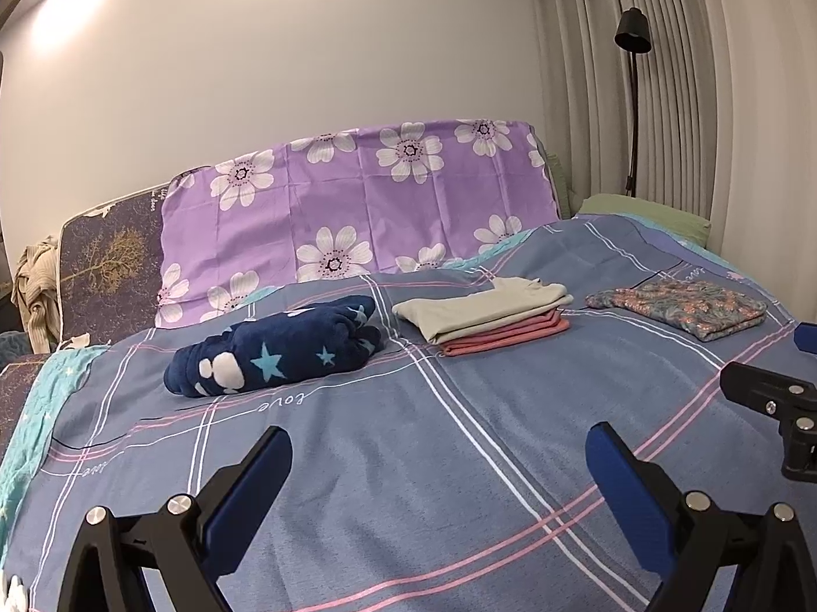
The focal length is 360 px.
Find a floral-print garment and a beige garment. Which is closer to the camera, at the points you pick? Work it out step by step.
Floral-print garment: pixel (708, 311), depth ~ 43.2 cm
Beige garment: pixel (515, 298), depth ~ 53.8 cm
Comparison: 43.2 < 53.8
Closer to the camera: floral-print garment
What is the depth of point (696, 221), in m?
0.841
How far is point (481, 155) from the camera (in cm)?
122.0
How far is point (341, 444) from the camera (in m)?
0.337
